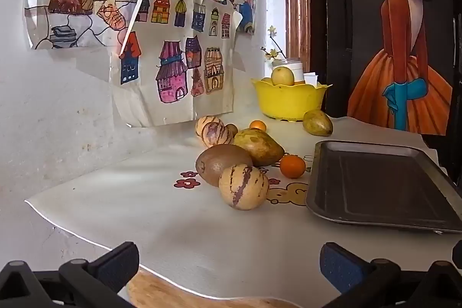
Of the striped pepino melon at (243,187) and the yellow bowl at (288,98), the one nearer the lens is the striped pepino melon.
Of the empty dark metal tray at (387,194) and the green-brown mango at (259,147), the one nearer the lens is the empty dark metal tray.
The striped pepino melon at (243,187) is roughly 5 centimetres across.
